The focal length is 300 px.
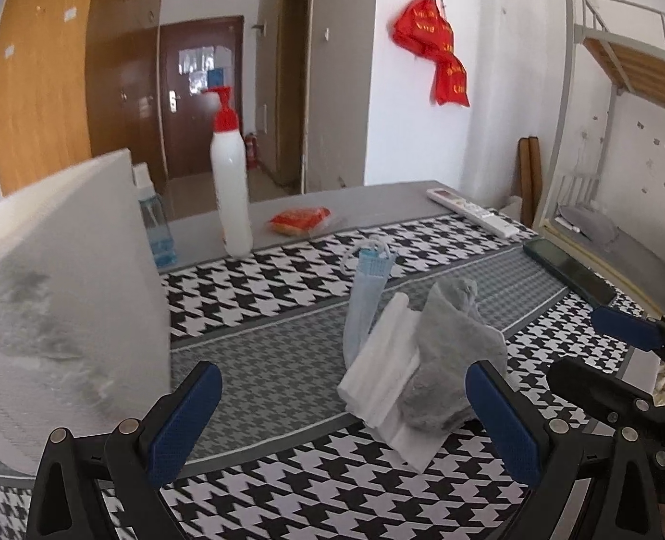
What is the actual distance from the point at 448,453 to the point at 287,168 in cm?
281.5

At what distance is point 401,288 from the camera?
0.301 meters

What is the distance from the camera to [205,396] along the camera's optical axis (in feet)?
0.296

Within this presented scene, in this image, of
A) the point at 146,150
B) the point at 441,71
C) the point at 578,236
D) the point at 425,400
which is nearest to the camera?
the point at 425,400

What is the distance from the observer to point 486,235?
1.355ft

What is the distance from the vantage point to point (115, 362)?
109 millimetres

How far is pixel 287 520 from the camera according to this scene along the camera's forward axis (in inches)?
4.72

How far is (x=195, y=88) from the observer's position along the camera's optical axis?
2744 millimetres

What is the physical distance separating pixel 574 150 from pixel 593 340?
214.9 centimetres

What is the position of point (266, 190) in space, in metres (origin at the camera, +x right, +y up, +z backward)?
(-0.639, 0.771, -2.739)

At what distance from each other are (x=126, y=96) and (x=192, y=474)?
216.6 cm

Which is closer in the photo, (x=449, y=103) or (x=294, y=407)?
(x=294, y=407)

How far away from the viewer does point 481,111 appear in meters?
1.460

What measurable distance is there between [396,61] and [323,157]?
79.6 cm

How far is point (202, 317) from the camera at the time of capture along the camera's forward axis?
25.6 cm

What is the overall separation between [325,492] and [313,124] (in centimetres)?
201.1

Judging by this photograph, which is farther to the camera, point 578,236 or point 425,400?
point 578,236

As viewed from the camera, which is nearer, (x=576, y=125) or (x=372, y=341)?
(x=372, y=341)

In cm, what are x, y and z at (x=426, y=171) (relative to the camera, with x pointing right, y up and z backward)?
(52.2, 55.6, -153.7)

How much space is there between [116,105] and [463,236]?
6.103ft

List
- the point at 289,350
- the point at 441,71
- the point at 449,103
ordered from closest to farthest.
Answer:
the point at 289,350 < the point at 441,71 < the point at 449,103

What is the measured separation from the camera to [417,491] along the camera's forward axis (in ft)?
0.440

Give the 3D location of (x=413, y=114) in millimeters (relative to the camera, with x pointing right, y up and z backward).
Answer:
(405, 791, -1313)
